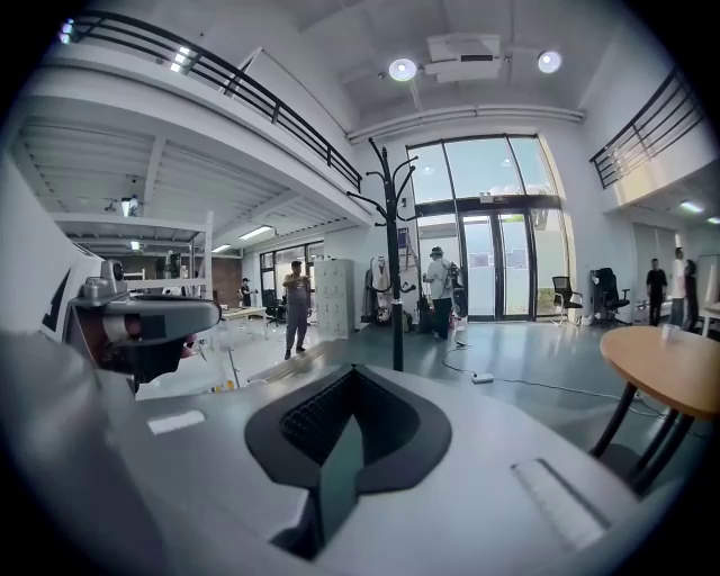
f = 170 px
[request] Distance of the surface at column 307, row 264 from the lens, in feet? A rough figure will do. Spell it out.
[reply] Sixteen feet
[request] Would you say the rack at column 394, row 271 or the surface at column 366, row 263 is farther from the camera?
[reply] The surface at column 366, row 263
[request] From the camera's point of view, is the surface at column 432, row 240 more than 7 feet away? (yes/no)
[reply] Yes
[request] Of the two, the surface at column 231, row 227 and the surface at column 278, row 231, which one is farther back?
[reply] The surface at column 278, row 231
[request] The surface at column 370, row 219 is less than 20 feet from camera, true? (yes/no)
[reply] Yes
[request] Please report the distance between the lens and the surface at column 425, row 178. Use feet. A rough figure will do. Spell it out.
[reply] Eleven feet
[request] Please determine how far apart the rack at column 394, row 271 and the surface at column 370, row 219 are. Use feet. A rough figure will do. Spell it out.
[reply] Eleven feet
